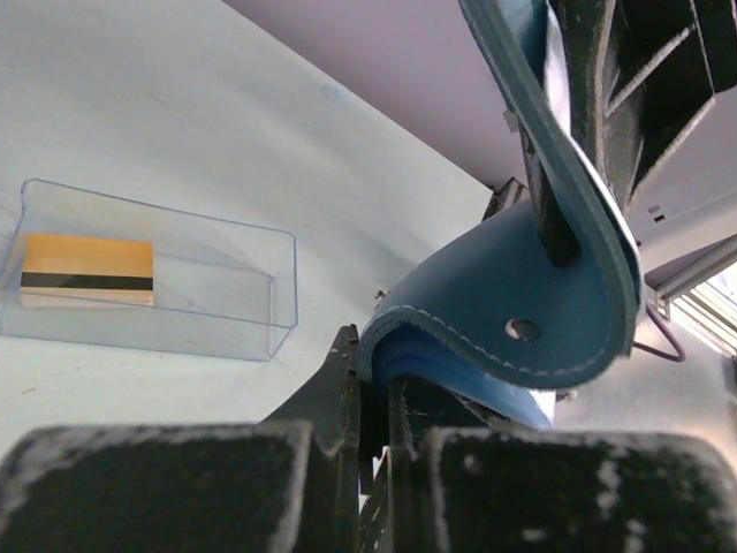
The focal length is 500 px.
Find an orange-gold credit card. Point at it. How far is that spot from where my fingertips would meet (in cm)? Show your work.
Where the fingertips would meet: pixel (379, 341), depth ≈ 14.9 cm
Orange-gold credit card: pixel (77, 267), depth ≈ 36.8 cm
Ahead = object depth - fingertip depth = 36.8 - 14.9 = 21.9 cm
Right of the fingertips ≈ -22.8 cm
Down from the fingertips ≈ -2.6 cm
Distance = √(ahead² + right² + down²) = √(21.9² + (-22.8)² + (-2.6)²) = 31.7 cm
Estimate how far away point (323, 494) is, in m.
0.04
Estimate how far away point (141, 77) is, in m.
0.54
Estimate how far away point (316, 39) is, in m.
0.73
